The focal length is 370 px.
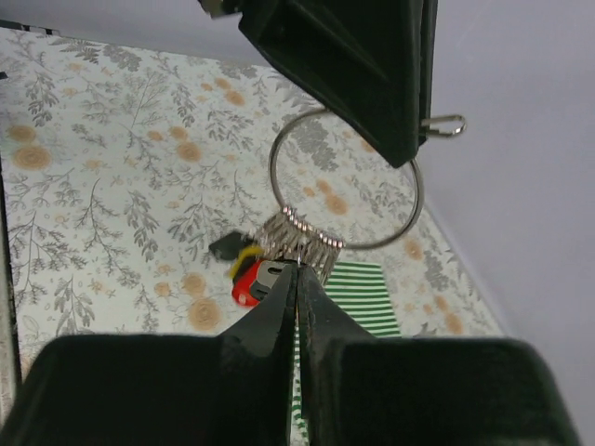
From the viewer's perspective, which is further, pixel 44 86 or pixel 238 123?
pixel 238 123

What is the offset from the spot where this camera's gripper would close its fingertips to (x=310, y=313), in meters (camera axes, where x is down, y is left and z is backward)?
(0.003, -0.003, 0.056)

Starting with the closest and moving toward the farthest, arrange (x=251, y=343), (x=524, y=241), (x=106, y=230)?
(x=251, y=343), (x=106, y=230), (x=524, y=241)

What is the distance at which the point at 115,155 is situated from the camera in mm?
504

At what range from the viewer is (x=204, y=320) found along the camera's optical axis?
1.434ft

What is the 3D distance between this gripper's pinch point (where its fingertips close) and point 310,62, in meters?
0.085

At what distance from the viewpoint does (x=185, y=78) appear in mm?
655

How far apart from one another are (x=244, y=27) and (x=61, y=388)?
0.454ft

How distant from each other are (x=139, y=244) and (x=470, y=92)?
0.651 metres

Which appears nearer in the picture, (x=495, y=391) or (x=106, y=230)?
(x=495, y=391)

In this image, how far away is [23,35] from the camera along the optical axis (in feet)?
1.792

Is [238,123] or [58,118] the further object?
[238,123]

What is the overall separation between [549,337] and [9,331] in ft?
2.583

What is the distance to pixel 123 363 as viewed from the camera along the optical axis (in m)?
0.033

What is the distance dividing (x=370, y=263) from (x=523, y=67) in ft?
1.408

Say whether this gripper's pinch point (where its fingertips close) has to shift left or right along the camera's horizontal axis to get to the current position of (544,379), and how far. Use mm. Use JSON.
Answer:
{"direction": "right", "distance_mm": 22}

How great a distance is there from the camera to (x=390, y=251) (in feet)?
2.140

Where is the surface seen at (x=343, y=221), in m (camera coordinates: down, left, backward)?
(-0.010, -0.075, -0.640)

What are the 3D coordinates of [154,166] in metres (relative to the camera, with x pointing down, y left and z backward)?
(-0.087, 0.211, -0.523)

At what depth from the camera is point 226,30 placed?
0.755m

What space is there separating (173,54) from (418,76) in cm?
66.5

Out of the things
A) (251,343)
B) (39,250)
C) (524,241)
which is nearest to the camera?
(251,343)

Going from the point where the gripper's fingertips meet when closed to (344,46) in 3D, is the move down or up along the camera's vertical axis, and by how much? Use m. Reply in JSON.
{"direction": "up", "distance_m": 0.084}

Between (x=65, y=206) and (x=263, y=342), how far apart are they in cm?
45.8

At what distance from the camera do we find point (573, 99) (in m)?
0.569

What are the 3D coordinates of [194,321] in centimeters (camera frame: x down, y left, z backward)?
(11.3, 12.6, -43.1)

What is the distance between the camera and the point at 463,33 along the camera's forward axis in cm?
69.6
